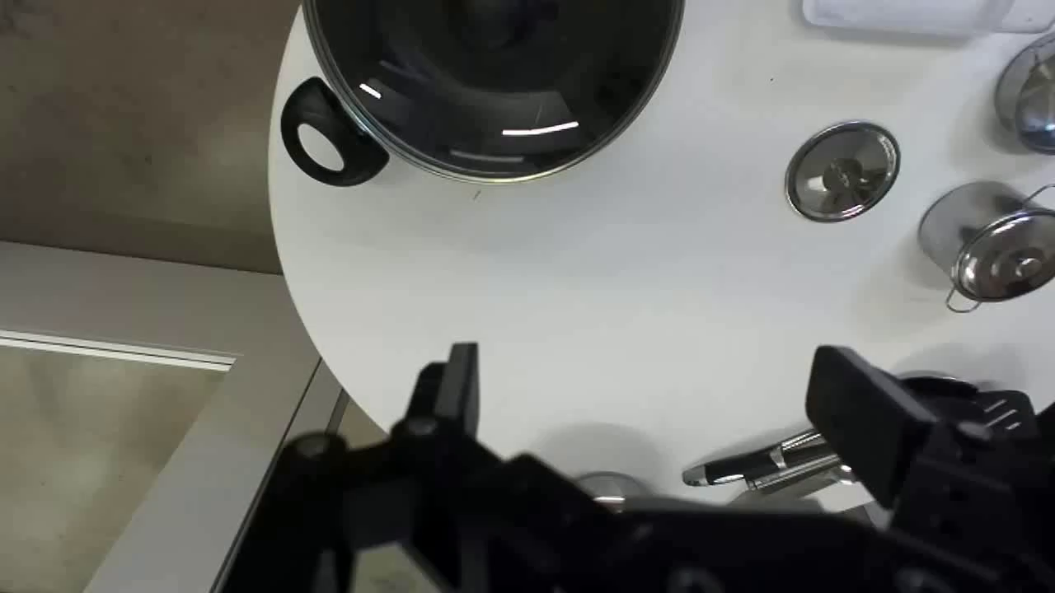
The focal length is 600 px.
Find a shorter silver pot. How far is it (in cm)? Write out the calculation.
Pixel: (987, 233)
Endpoints: (986, 182), (986, 301)
Span in the image = 301 - 182 = 119 px
True span ~ 11.1 cm
Distance = focal length * true span / span in the image = 600 * 11.1 / 119 = 56.0 cm
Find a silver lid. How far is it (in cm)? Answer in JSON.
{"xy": [841, 175], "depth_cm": 56.4}
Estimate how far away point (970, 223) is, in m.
0.55
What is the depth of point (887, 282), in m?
0.63
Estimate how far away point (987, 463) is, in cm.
10.8
